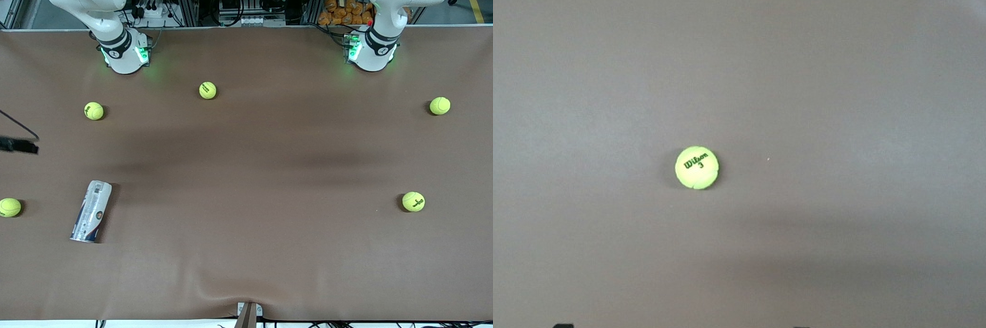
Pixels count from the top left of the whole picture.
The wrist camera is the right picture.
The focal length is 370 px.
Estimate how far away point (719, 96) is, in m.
0.622
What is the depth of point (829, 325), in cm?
66.3
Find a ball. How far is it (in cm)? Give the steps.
Position in the image: (696, 168)
Opposite edges: (675, 168), (719, 168)
Size in pixels = 719 - 675 = 44 px
Actual size ≈ 6.9 cm
Depth = focal length · actual size / size in pixels = 370 · 6.9 / 44 = 58.0 cm
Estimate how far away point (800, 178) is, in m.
0.637
